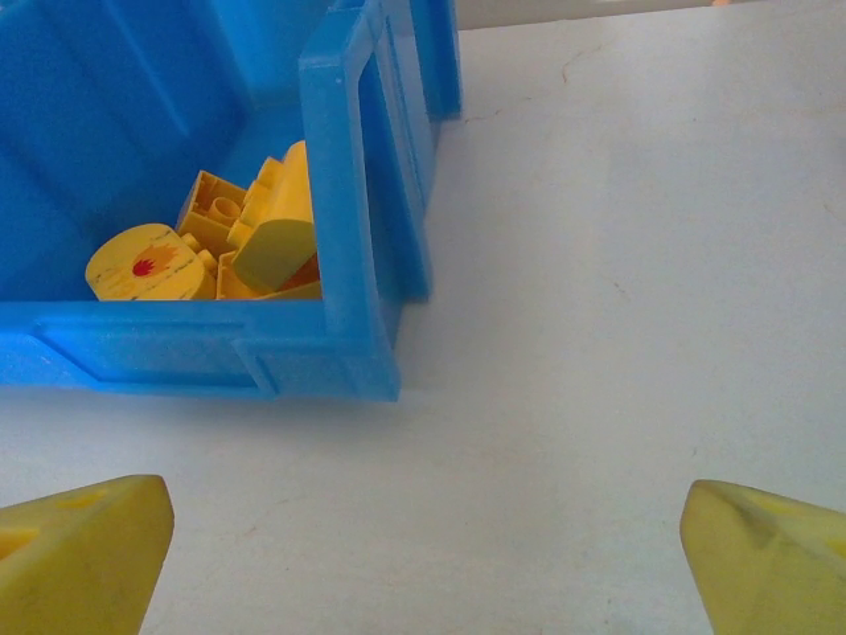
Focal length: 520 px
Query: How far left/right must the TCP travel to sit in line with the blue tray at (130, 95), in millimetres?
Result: Left 136 mm.
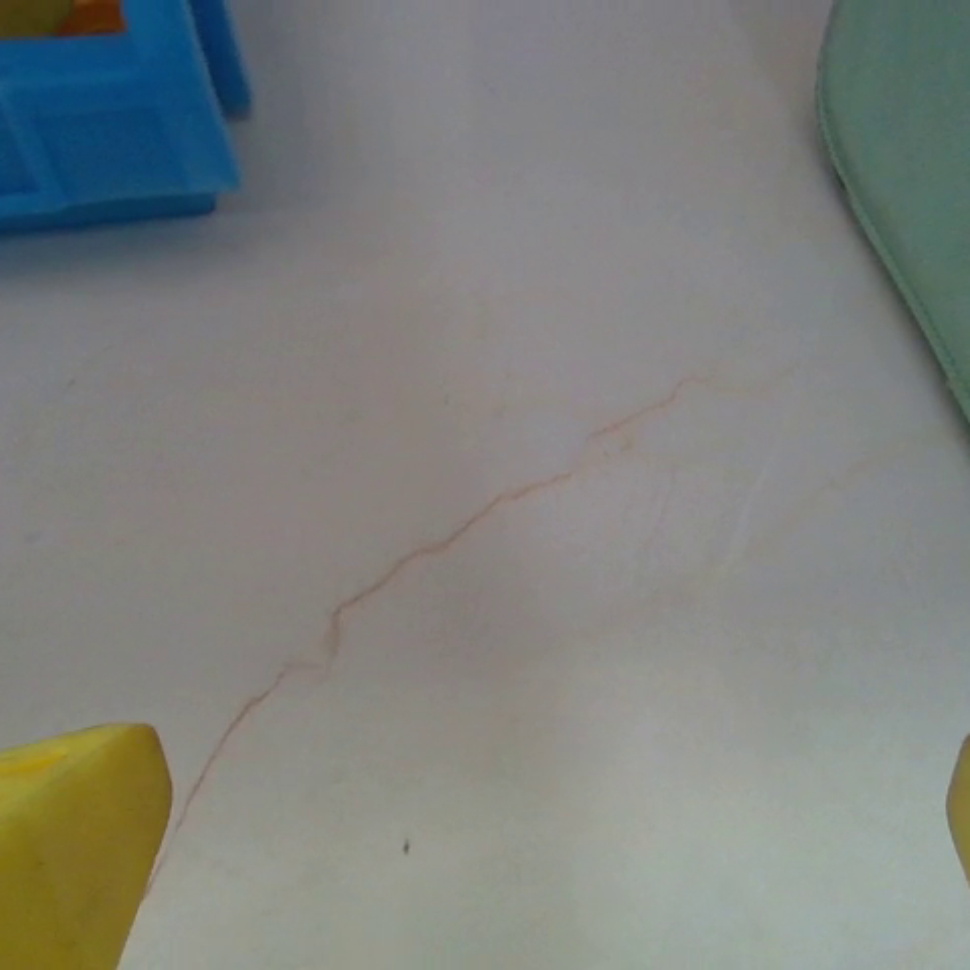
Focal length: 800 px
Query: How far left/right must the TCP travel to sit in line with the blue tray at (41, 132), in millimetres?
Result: Left 114 mm.
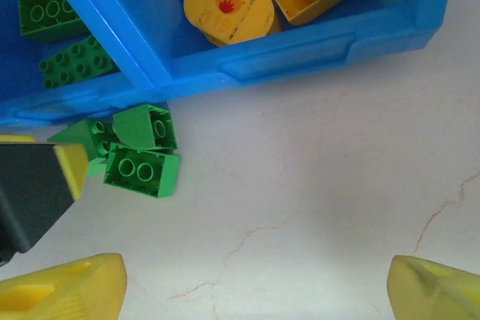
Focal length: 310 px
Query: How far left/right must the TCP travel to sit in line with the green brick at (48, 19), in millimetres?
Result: Left 168 mm.
